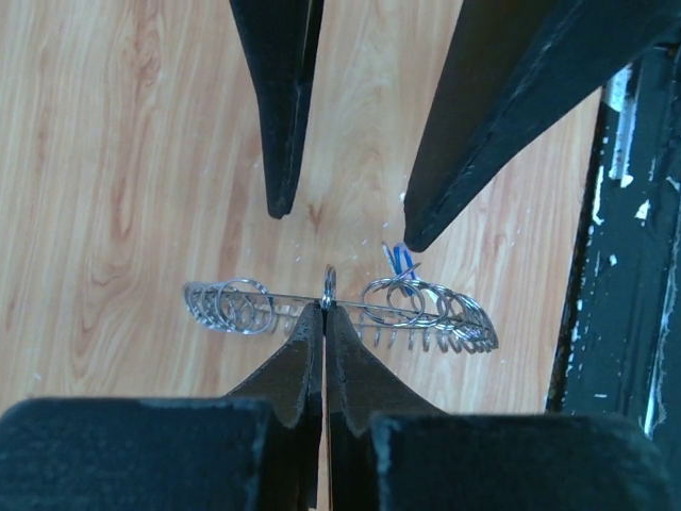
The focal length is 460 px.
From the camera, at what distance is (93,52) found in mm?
378

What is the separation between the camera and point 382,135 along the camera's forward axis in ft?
1.205

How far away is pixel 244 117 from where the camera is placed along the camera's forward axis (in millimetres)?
372

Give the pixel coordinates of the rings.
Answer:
[237, 307]

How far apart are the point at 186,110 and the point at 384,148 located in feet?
0.540

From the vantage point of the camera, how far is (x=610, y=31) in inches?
2.71

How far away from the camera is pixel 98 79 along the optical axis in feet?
1.238

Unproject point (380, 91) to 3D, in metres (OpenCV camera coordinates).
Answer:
(0.031, -0.131, 0.368)

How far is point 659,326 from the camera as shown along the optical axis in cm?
35.4

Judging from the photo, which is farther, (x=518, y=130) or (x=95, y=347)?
(x=95, y=347)

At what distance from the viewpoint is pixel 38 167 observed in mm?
378

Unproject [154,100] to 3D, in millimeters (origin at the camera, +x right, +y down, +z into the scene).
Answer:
(-153, -128, 375)

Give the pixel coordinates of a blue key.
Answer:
[399, 259]

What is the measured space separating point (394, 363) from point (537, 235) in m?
0.150

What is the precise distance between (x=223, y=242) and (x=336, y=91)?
151 mm

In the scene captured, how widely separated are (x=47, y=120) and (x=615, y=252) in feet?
1.552

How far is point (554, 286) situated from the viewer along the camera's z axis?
0.360 metres

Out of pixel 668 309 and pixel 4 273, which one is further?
pixel 4 273

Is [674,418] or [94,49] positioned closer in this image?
[674,418]
